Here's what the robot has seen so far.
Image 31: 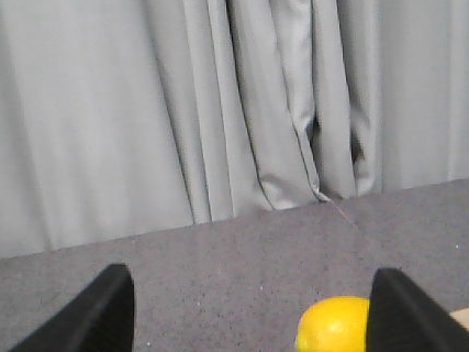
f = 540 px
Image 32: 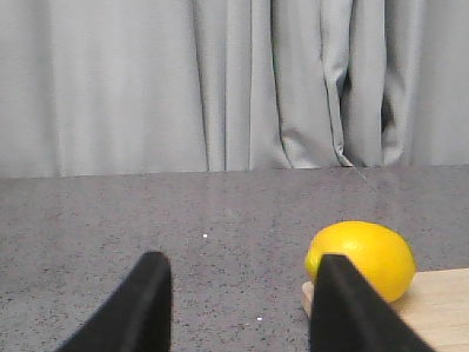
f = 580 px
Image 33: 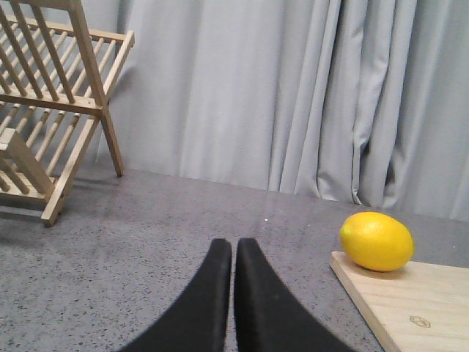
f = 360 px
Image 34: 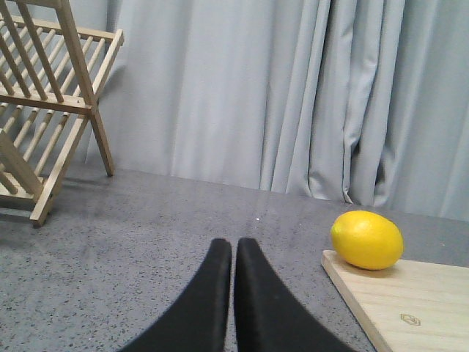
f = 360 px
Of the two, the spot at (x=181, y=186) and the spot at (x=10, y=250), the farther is the spot at (x=181, y=186).
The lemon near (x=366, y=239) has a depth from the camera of 38.8 cm.
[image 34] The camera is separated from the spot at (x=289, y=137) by 75.9 cm.
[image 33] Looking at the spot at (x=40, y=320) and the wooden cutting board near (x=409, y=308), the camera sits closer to the spot at (x=40, y=320).
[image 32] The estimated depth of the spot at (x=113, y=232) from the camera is 61.4 cm.
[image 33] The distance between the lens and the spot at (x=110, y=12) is 73.1 cm.
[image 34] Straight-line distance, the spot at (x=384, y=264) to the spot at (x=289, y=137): 39.9 cm.
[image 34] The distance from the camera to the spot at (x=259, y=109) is 75.7 cm.
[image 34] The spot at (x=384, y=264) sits 39.8 cm from the camera.
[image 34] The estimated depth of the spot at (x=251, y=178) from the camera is 78.2 cm.
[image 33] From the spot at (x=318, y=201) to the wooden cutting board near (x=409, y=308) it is 41.3 cm.
